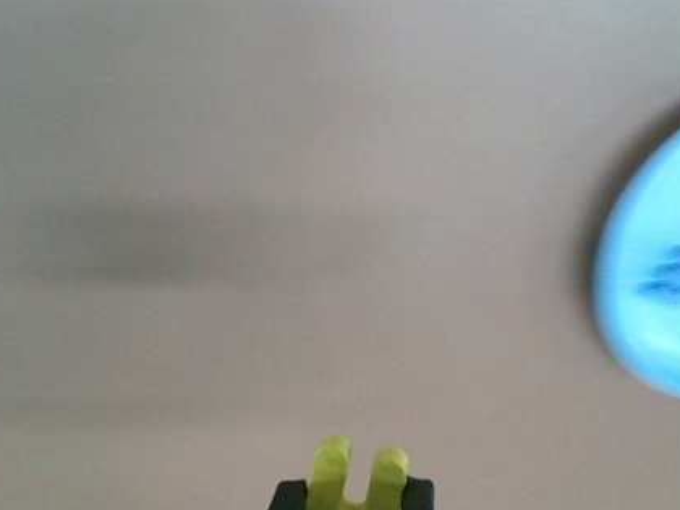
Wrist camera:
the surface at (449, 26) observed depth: 30 cm
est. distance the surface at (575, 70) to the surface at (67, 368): 33 cm
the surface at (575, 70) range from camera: 31 cm
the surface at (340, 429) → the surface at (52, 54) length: 27 cm
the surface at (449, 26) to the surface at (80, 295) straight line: 25 cm
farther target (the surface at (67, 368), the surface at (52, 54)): the surface at (67, 368)
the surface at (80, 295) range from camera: 37 cm
